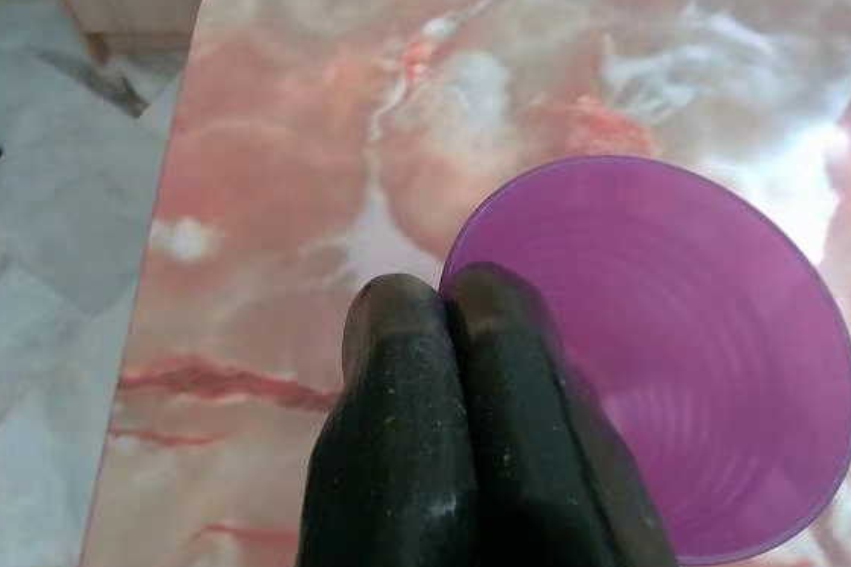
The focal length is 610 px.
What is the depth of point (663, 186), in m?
0.133
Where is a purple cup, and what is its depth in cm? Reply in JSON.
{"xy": [701, 329], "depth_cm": 13.5}
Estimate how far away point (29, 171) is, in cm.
106.6
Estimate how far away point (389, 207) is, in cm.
21.7
